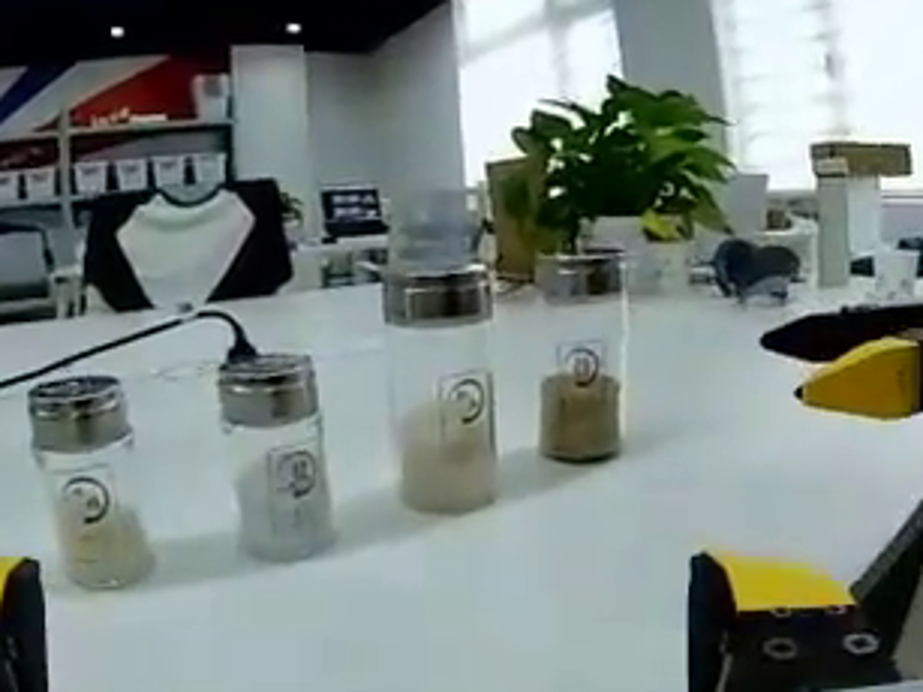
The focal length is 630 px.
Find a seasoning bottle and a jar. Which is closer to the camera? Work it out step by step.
Seasoning bottle: at (269, 395), depth ~ 26.7 cm
Jar: at (443, 410), depth ~ 30.4 cm
Comparison: 26.7 < 30.4
Answer: seasoning bottle
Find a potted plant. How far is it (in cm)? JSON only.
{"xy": [629, 169], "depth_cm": 93.9}
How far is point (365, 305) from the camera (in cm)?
111.2
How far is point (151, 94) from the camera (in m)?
5.184
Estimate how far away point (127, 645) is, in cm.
20.2
